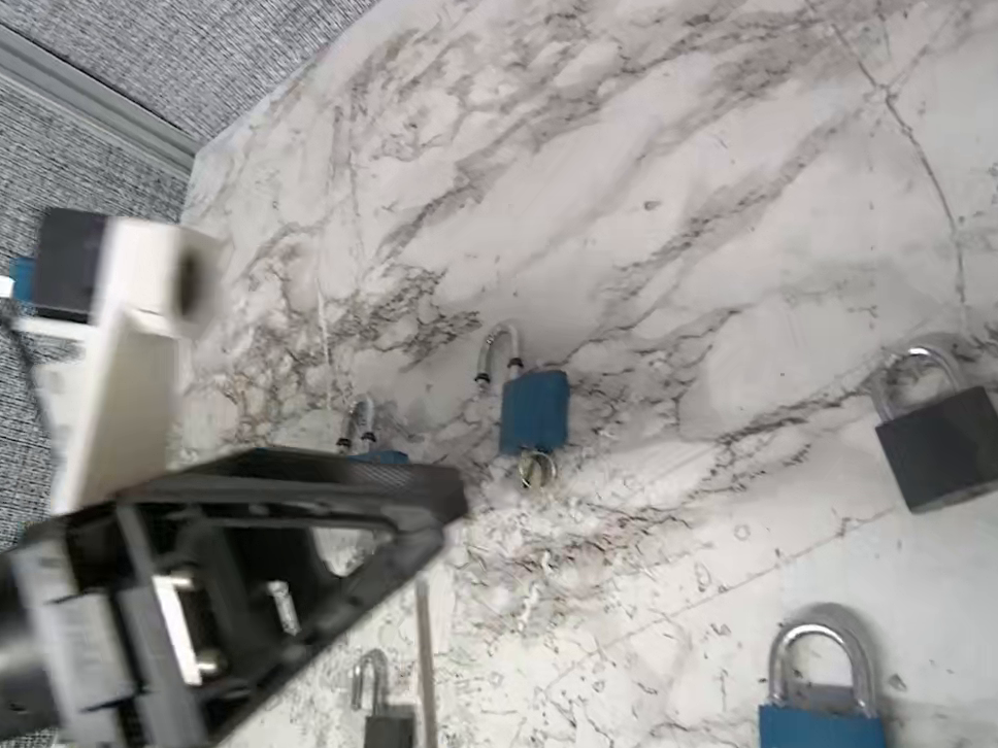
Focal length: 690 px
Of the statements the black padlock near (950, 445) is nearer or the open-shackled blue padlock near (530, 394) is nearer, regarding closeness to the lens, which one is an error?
the open-shackled blue padlock is nearer
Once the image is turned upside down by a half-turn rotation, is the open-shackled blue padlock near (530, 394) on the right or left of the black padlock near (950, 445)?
right
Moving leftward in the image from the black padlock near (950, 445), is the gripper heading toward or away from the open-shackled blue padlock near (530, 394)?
toward
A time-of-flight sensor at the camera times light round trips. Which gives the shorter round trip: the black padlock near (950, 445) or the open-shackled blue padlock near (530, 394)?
the black padlock
